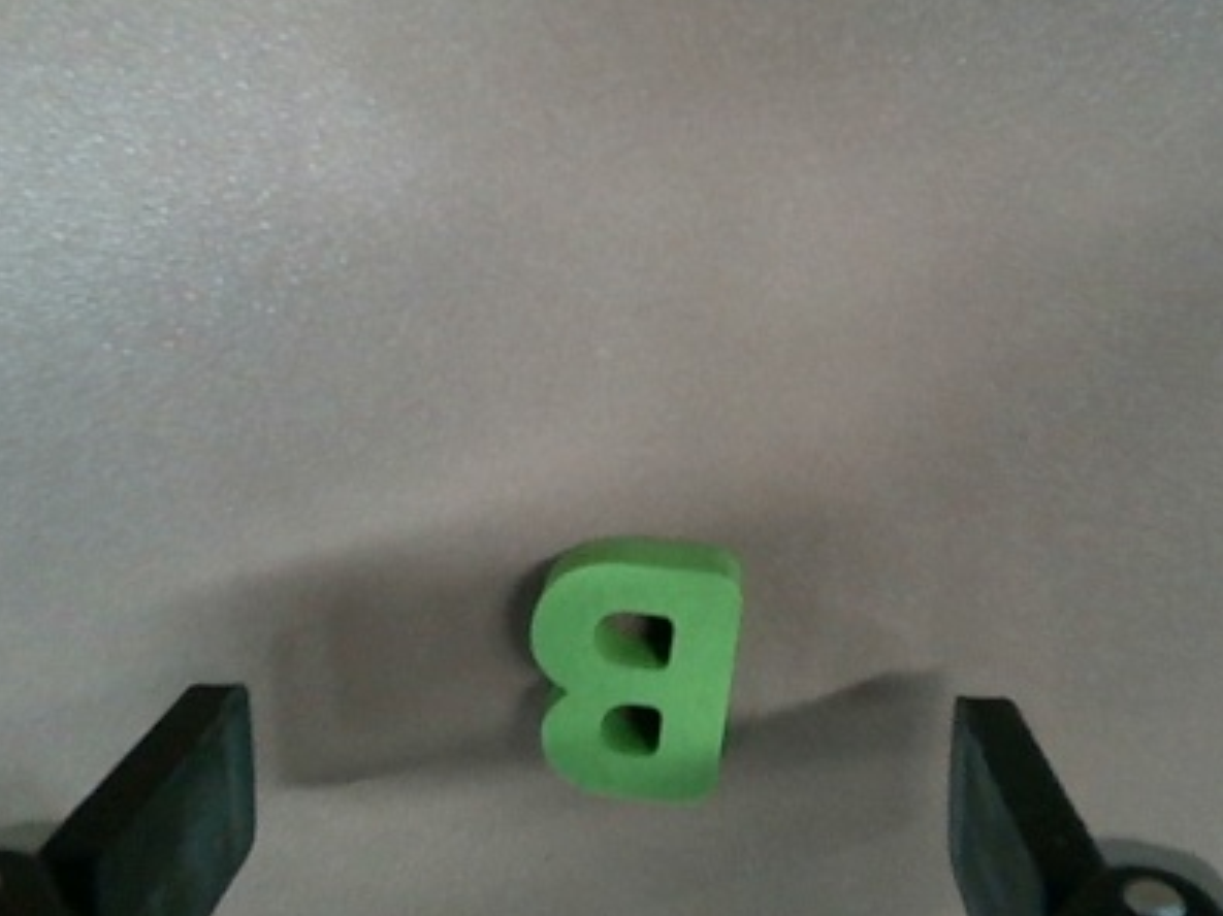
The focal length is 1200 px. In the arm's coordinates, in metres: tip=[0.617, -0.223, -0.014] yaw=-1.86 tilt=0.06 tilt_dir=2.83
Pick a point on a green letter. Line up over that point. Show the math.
Green letter: at (639, 614)
Where the gripper would land: (603, 754)
Gap right in the image ~ 0.006 m
Gap up in the image ~ 0.024 m
Image right, in the arm's axes = (cos(yaw), sin(yaw)) = (cos(-1.86), sin(-1.86)) = (-0.285, -0.958)
Image up, in the arm's axes = (-sin(yaw), cos(yaw)) = (0.958, -0.285)
Move = gap right * image right + gap up * image up = 0.006 * (-0.285, -0.958) + 0.024 * (0.958, -0.285) = (0.021, -0.013) m
Goal = tip + move = (0.617, -0.223) + (0.021, -0.013) = (0.638, -0.236) m
Length of the move = sqrt(0.021**2 + (-0.013)**2) = 0.025 m
Lined up before moving (within 0.02 m)? 0.025 >= 0.02, so no
